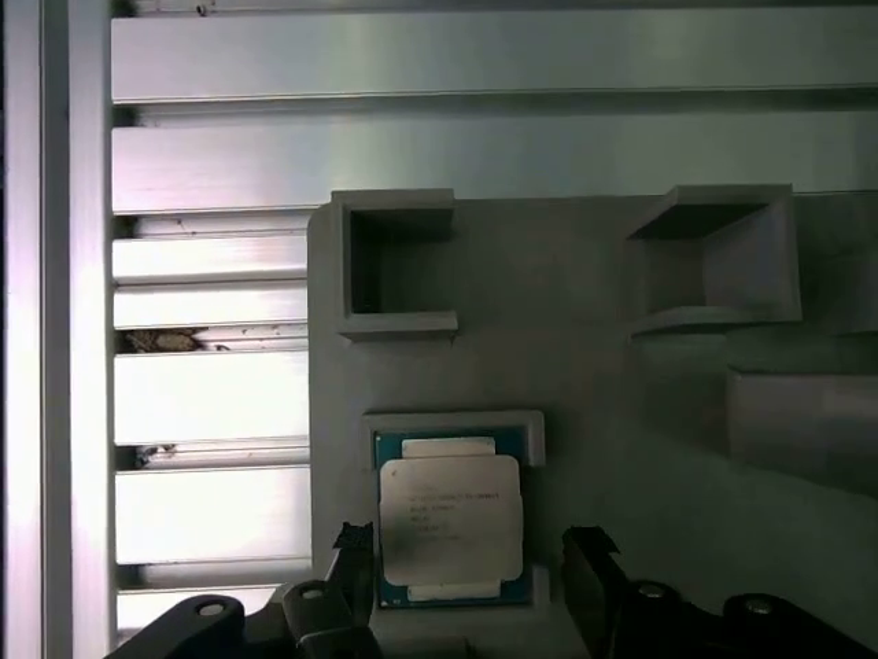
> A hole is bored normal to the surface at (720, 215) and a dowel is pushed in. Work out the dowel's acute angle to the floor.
2 degrees.
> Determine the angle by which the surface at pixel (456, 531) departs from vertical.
87 degrees.
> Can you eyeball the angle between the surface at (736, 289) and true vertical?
2 degrees.
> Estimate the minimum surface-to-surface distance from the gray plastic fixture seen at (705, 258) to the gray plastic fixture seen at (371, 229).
6 cm.
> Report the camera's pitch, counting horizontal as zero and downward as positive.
86 degrees.
